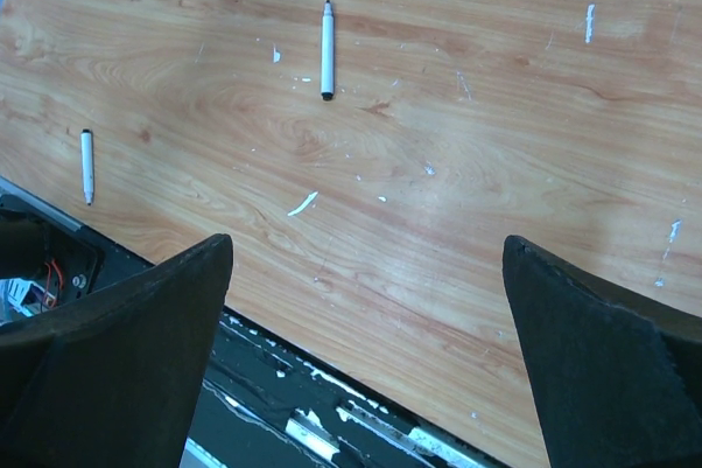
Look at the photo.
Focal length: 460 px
How far is the white pen @ 328,21 beyond where the jaws currently end, along the gripper axis (inches)?
Answer:
approx. 10.5 inches
Right or left: which way to slide the gripper toward the white pen @ 328,21?
Answer:
left
